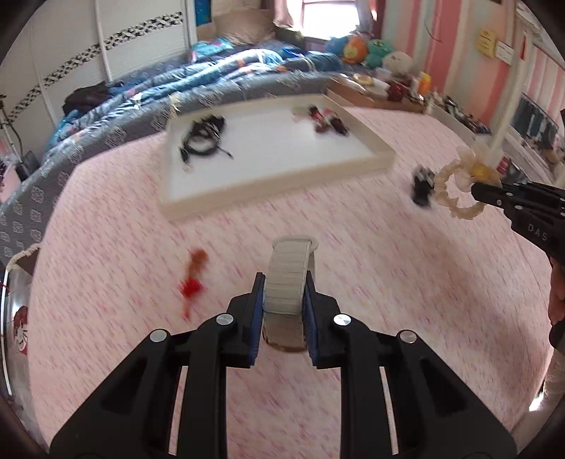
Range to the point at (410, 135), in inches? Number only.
15.7
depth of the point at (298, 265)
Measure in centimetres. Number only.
10.9
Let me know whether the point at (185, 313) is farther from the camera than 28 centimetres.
no
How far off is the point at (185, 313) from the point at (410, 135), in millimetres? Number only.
522
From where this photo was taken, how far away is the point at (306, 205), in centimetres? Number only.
26.2
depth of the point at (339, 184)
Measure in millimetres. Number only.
287
